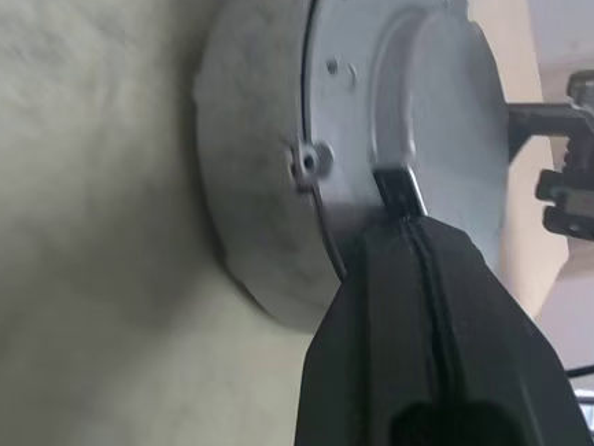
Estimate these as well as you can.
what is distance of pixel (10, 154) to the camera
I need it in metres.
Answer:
0.080 metres
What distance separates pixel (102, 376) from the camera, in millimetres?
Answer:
90 millimetres
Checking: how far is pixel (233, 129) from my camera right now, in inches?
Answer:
4.0 inches
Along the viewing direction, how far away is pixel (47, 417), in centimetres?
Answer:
8.4 centimetres
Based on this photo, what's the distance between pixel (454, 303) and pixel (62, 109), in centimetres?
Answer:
6.5 centimetres
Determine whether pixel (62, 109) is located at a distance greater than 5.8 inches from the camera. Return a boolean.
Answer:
false
